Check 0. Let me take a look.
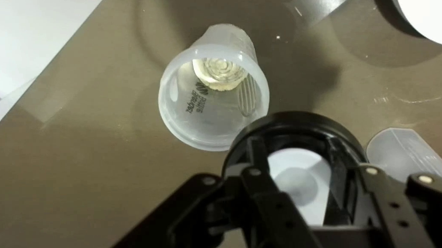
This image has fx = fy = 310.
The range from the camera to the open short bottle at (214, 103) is 34 cm.
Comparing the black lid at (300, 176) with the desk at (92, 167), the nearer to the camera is the black lid.
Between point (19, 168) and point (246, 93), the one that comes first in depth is point (246, 93).
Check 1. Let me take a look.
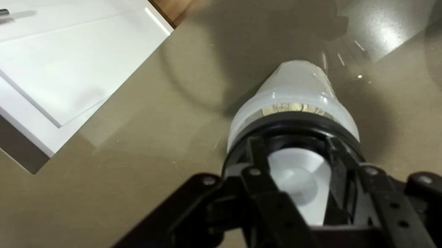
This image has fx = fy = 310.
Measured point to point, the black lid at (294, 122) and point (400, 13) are 19 cm apart.
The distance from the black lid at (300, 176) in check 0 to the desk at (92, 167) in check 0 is 39 cm.
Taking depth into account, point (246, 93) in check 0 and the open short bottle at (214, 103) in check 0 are 4 cm apart.
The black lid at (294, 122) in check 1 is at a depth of 17 cm.
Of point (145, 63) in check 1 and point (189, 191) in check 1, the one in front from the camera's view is point (189, 191) in check 1.
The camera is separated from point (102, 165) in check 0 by 47 cm.
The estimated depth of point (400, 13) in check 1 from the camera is 28 cm.
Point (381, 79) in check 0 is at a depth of 38 cm.
